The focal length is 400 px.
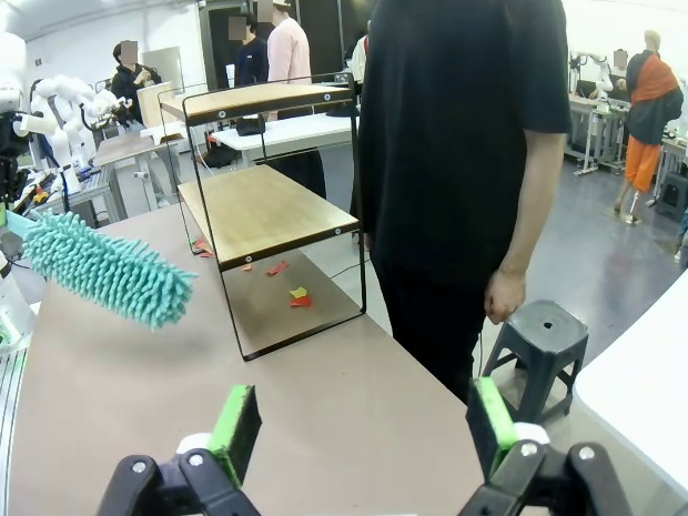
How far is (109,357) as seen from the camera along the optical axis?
56.7 cm

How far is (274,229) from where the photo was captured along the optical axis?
55.0cm

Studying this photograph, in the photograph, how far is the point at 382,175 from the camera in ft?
2.381

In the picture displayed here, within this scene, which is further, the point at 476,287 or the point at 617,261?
the point at 617,261

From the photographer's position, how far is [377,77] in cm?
66.9

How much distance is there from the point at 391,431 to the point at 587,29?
6.084 m

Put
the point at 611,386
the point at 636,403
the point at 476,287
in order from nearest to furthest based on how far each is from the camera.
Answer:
the point at 636,403 < the point at 611,386 < the point at 476,287

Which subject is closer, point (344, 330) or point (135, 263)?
point (135, 263)

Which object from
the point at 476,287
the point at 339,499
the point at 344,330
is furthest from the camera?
the point at 476,287

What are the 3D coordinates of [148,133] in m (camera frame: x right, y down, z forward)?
(-1.271, -0.816, 2.310)

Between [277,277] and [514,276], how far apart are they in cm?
42.4

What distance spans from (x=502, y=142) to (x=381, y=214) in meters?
0.267

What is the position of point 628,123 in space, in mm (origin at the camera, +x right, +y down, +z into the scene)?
(2102, -1009, 2314)

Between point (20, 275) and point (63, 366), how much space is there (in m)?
2.087

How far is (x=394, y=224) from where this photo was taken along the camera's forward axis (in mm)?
693

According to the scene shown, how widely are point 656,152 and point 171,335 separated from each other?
313.6 cm

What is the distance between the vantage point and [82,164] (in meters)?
2.241

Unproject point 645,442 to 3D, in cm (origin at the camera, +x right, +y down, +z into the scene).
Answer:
(37.1, 22.2, 35.2)

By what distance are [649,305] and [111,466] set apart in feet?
8.005

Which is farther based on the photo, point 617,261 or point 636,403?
point 617,261

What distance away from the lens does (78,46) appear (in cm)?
443.7

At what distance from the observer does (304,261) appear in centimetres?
79.8

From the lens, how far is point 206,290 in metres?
0.730
